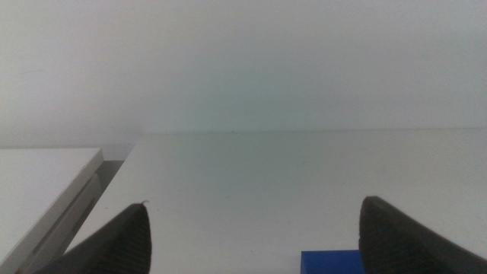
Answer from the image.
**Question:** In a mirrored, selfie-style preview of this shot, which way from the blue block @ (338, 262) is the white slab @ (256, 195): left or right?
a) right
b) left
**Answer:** a

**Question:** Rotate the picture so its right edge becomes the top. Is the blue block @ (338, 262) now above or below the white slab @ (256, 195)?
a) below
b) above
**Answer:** b

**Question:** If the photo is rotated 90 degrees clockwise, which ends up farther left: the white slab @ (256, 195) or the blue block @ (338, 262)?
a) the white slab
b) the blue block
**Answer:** b

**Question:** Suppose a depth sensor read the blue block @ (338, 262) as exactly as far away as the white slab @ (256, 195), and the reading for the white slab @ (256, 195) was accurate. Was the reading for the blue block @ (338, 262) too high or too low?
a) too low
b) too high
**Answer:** b

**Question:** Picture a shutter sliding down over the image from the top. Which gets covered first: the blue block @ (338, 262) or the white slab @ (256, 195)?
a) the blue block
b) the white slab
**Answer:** b

